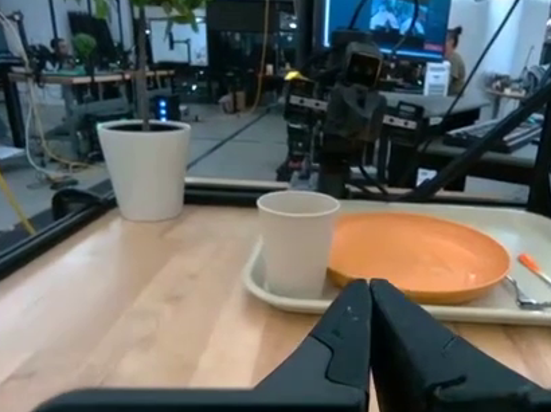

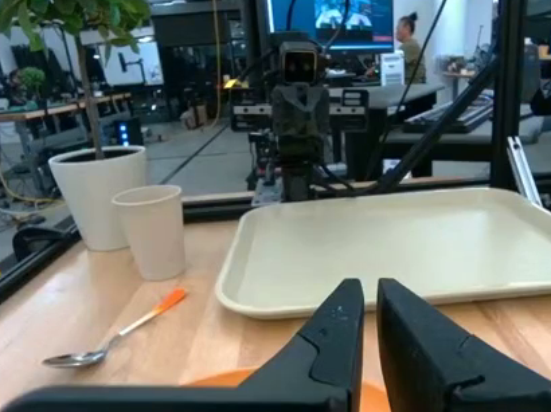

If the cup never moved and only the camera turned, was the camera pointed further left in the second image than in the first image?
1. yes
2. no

2

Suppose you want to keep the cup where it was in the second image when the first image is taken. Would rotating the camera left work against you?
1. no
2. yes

2

